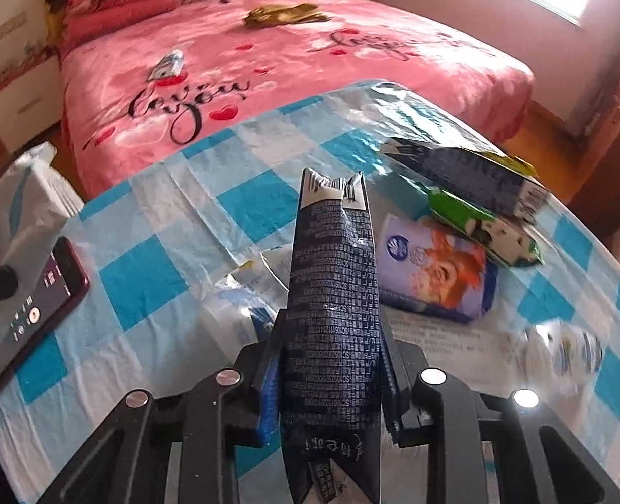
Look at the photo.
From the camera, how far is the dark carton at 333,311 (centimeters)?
9.3
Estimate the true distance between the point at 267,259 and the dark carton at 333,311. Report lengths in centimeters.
10.1
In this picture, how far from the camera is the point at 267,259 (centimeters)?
18.7
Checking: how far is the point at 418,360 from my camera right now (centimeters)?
8.7
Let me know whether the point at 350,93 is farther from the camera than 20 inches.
No
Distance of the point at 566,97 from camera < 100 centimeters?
No
